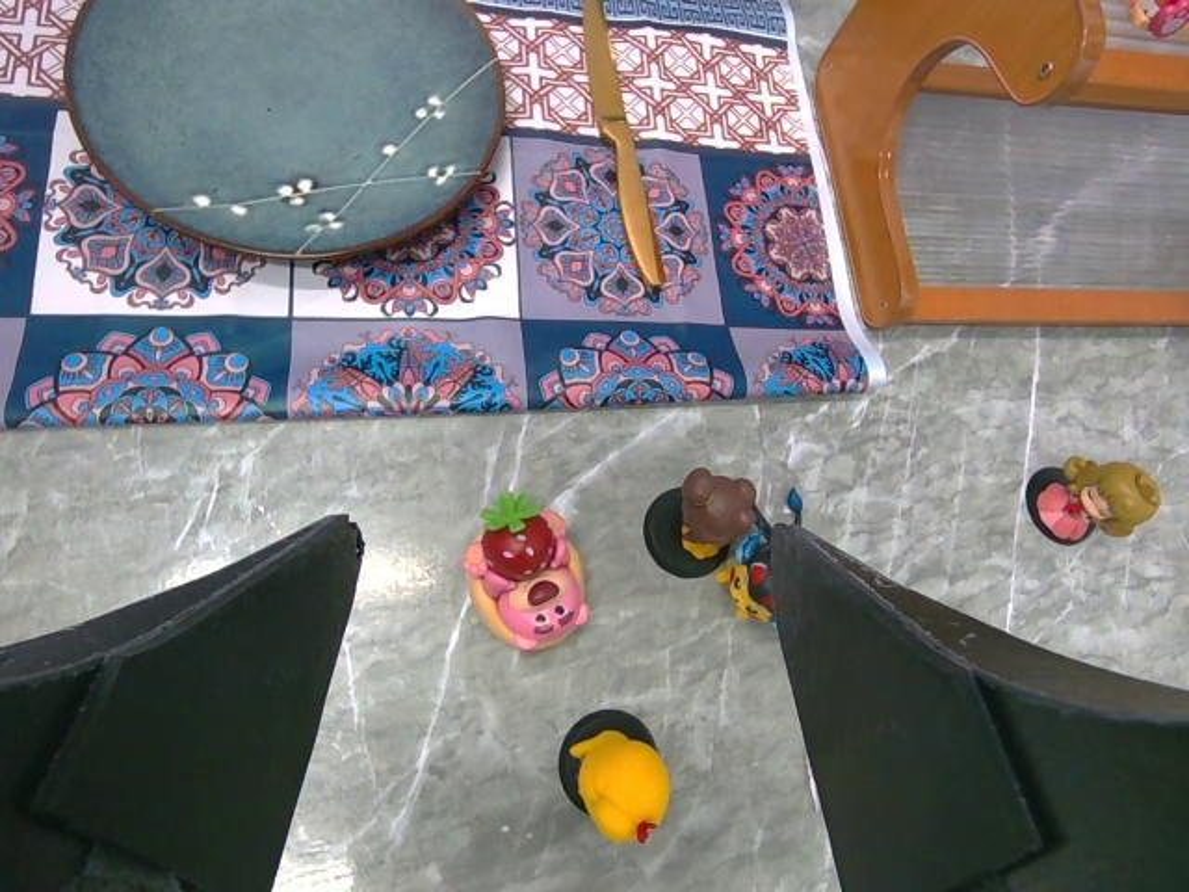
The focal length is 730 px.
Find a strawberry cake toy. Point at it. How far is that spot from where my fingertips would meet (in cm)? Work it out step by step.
Where the fingertips would meet: pixel (563, 537), depth ≈ 14.9 cm
Strawberry cake toy: pixel (522, 565), depth ≈ 30.5 cm
Ahead = object depth - fingertip depth = 30.5 - 14.9 = 15.6 cm
Right of the fingertips ≈ -2.3 cm
Down from the fingertips ≈ 3.1 cm
Straight-line distance = sqrt(ahead^2 + right^2 + down^2) = sqrt(15.6^2 + (-2.3)^2 + 3.1^2) = 16.1 cm
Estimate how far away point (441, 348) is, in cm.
37.2
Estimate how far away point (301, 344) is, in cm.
35.8
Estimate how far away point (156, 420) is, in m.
0.334
